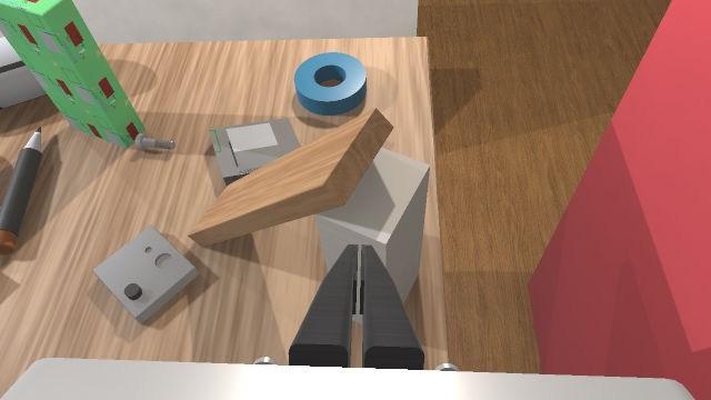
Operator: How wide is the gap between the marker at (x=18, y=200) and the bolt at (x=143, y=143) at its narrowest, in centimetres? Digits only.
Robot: 8.8
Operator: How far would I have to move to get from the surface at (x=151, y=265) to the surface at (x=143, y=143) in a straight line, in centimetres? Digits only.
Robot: 13.5
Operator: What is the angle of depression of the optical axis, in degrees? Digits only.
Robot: 55
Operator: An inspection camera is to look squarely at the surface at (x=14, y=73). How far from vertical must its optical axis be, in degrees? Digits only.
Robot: 64
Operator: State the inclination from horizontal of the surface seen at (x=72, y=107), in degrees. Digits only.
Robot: 90
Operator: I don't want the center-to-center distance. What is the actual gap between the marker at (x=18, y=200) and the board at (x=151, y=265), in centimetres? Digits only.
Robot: 7.9
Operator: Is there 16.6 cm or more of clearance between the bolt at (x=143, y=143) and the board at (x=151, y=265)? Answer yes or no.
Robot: no
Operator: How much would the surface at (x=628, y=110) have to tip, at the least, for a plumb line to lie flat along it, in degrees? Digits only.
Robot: 0
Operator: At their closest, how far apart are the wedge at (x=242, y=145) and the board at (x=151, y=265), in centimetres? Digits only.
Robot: 6.8
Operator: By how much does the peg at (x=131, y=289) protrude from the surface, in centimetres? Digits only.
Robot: 0.6
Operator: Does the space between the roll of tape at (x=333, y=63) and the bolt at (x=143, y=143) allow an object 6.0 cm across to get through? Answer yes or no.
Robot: yes
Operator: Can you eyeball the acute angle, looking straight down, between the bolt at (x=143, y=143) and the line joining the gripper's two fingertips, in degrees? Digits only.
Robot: 10
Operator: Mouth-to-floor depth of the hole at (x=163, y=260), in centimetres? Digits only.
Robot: 0.3
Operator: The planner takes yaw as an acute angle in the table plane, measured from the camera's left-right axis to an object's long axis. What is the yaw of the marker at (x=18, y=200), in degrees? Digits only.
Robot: 83
